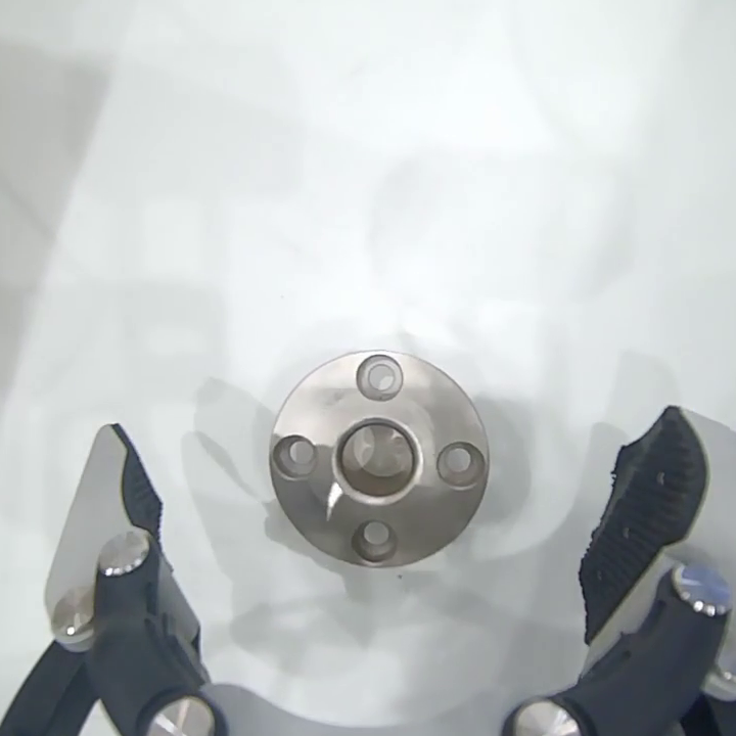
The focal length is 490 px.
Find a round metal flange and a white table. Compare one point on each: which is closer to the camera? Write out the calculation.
Round metal flange: pixel (376, 459), depth ~ 12.5 cm
White table: pixel (56, 240), depth ~ 15.3 cm
Depths: 12.5 < 15.3
Closer to the camera: round metal flange
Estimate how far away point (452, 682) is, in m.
0.15
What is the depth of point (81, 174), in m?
0.15
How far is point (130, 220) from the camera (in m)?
0.15
